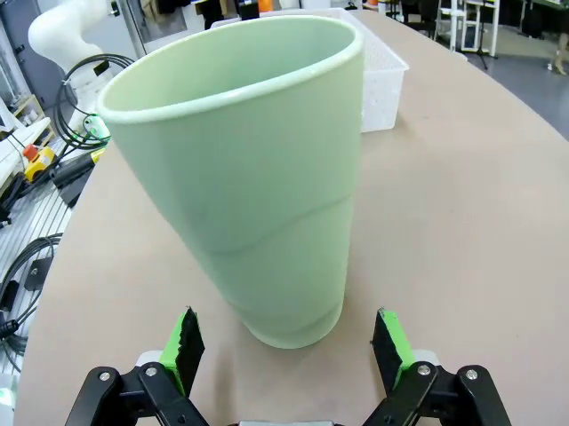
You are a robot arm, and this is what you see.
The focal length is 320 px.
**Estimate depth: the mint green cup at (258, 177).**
81 millimeters

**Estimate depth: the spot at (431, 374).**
87 millimeters

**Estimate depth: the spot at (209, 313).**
208 millimeters

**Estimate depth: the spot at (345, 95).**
78 millimeters

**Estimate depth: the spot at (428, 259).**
210 millimeters

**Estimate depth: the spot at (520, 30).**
3301 millimeters

